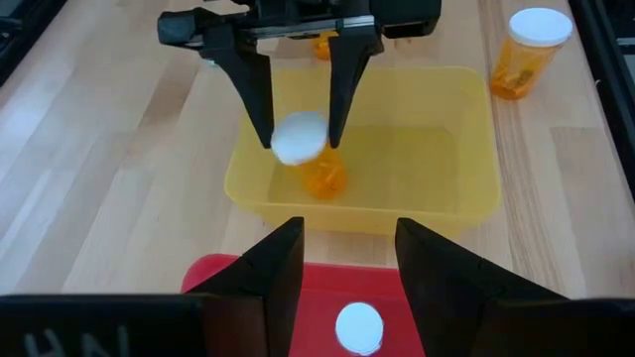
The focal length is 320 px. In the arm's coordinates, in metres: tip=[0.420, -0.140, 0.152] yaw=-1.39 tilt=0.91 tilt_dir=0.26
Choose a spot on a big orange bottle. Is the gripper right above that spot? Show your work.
Big orange bottle: at (301, 148)
Spot straight below the gripper: (355, 297)
Offset right in the picture ≈ -0.034 m
Offset up in the picture ≈ 0.104 m
Picture right, in the arm's axes = (cos(yaw), sin(yaw)) = (cos(-1.39), sin(-1.39)) = (0.180, -0.984)
Picture up, in the arm's axes = (-sin(yaw), cos(yaw)) = (0.984, 0.180)
Move = offset right × picture right + offset up × picture up = -0.034 × (0.180, -0.984) + 0.104 × (0.984, 0.180) = (0.096, 0.052) m
Goal = tip + move = (0.420, -0.140) + (0.096, 0.052) = (0.516, -0.088) m
Length of the move = √(0.096² + 0.052²) = 0.109 m
Lined up (within 0.02 m)? 0.109 ≥ 0.02, so no
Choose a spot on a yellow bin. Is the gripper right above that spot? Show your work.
Yellow bin: at (418, 147)
Spot straight below the gripper: (355, 297)
Offset right in the picture ≈ 0.065 m
Offset up in the picture ≈ 0.145 m
Picture right, in the arm's axes = (cos(yaw), sin(yaw)) = (cos(-1.39), sin(-1.39)) = (0.180, -0.984)
Picture up, in the arm's axes = (-sin(yaw), cos(yaw)) = (0.984, 0.180)
Move = offset right × picture right + offset up × picture up = 0.065 × (0.180, -0.984) + 0.145 × (0.984, 0.180) = (0.154, -0.038) m
Goal = tip + move = (0.420, -0.140) + (0.154, -0.038) = (0.574, -0.178) m
Length of the move = √(0.154² + (-0.038)²) = 0.159 m
Lined up (within 0.02 m)? 0.159 ≥ 0.02, so no
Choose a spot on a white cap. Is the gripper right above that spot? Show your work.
White cap: at (541, 26)
Spot straight below the gripper: (355, 297)
Offset right in the picture ≈ 0.161 m
Offset up in the picture ≈ 0.200 m
Picture right, in the arm's axes = (cos(yaw), sin(yaw)) = (cos(-1.39), sin(-1.39)) = (0.180, -0.984)
Picture up, in the arm's axes = (-sin(yaw), cos(yaw)) = (0.984, 0.180)
Move = offset right × picture right + offset up × picture up = 0.161 × (0.180, -0.984) + 0.200 × (0.984, 0.180) = (0.226, -0.122) m
Goal = tip + move = (0.420, -0.140) + (0.226, -0.122) = (0.646, -0.262) m
Length of the move = √(0.226² + (-0.122)²) = 0.257 m
Lined up (within 0.02 m)? 0.257 ≥ 0.02, so no
